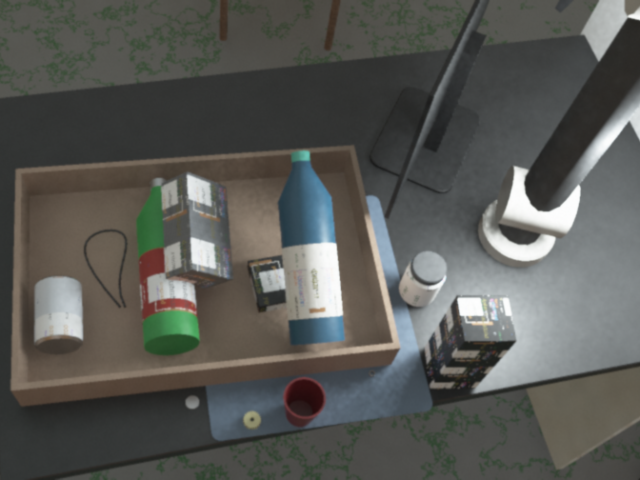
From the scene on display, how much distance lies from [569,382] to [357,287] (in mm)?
935

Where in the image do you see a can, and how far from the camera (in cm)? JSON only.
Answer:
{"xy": [58, 314], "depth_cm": 122.7}

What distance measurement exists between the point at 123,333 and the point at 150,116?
0.458 m

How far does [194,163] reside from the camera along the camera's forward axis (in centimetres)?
140.8

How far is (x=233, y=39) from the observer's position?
285.7 cm

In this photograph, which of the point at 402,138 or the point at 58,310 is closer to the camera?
the point at 58,310

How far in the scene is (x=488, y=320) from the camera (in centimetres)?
116.8

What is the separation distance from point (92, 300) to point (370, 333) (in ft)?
1.551

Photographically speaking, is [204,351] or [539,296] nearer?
[204,351]

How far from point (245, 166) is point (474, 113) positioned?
1.632 feet

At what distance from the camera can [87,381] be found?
1182 mm

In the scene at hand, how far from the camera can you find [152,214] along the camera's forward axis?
1.322 metres

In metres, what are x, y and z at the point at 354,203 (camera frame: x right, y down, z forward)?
(0.063, -0.067, 1.452)

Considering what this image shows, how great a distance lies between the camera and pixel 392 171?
5.006 ft

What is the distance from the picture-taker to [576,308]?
1.436 m

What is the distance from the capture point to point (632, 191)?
1.581 m

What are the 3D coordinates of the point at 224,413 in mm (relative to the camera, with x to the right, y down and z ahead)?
(-153, 277, 1260)

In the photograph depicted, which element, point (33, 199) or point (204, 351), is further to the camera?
point (33, 199)

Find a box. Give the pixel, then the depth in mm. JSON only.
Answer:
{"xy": [470, 341], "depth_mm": 1149}

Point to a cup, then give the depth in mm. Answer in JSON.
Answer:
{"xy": [303, 401], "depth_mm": 1283}
